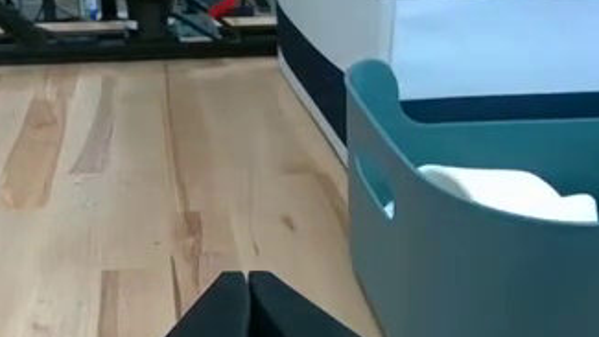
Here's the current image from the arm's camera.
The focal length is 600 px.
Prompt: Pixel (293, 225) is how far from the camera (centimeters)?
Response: approx. 42.0 centimeters

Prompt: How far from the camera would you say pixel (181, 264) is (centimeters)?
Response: approx. 37.1 centimeters

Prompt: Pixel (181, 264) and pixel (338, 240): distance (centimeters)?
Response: approx. 10.7 centimeters

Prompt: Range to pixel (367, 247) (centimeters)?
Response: approx. 33.6 centimeters

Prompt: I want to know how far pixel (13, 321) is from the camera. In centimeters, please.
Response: approx. 31.0 centimeters

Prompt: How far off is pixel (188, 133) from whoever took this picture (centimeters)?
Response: approx. 53.9 centimeters

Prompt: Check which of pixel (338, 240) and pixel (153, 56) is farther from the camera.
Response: pixel (153, 56)

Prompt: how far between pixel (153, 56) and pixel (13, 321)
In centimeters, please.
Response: approx. 45.4 centimeters

